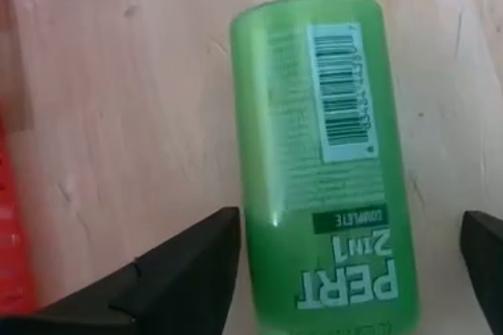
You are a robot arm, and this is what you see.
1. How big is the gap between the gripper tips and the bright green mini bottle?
Approximately 26 mm.
